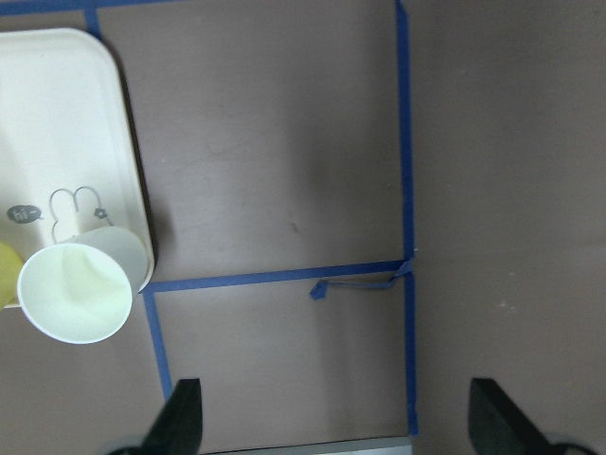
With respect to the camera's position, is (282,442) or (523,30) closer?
(523,30)

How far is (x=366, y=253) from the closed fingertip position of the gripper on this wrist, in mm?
246

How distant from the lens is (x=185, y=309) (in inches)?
15.95

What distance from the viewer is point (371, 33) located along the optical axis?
348mm

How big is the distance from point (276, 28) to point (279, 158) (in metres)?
0.101

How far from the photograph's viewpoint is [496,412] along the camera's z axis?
0.408ft

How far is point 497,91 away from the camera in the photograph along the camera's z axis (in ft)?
1.200

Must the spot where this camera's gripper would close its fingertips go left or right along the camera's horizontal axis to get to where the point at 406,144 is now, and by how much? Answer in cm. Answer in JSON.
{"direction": "right", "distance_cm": 7.4}

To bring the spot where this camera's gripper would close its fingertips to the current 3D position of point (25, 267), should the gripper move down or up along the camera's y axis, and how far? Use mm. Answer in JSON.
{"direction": "up", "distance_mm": 31}

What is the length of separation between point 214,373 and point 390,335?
17.4cm

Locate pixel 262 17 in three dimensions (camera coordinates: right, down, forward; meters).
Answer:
(-0.033, -0.164, 0.341)

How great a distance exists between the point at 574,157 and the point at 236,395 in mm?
383

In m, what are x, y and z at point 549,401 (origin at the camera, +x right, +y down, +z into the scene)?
(0.254, 0.179, 0.455)

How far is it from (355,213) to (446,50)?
0.152 meters

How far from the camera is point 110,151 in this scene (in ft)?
1.181

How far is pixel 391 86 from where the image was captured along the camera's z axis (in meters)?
0.360

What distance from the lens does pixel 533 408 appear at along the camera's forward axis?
0.456 metres

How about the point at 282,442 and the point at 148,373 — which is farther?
the point at 282,442

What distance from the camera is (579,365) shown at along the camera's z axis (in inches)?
17.52

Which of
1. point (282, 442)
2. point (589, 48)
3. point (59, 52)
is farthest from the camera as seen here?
point (282, 442)

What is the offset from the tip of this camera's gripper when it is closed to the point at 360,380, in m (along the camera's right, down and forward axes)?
(0.042, 0.093, 0.276)

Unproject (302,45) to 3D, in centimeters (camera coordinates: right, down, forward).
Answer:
(-0.2, -14.6, 34.8)

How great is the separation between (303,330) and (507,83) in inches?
11.05

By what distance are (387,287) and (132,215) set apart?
0.237 m

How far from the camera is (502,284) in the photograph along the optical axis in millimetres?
415

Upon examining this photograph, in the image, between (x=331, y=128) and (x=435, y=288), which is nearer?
(x=331, y=128)

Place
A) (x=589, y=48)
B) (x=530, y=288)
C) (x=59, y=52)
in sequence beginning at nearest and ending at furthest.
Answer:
(x=59, y=52)
(x=589, y=48)
(x=530, y=288)
